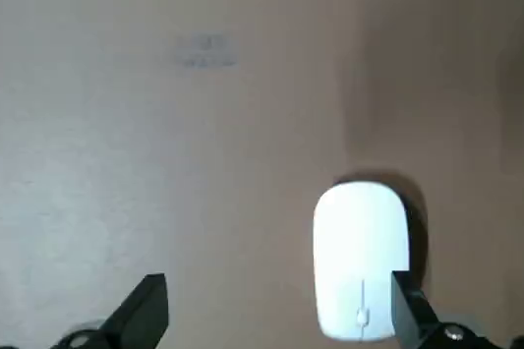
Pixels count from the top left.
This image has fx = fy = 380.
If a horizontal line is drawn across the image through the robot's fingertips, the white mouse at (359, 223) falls above it.
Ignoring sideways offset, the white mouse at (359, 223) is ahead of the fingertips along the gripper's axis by 76 mm.
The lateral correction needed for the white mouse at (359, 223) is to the right.
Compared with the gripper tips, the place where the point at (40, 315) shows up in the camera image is lower.
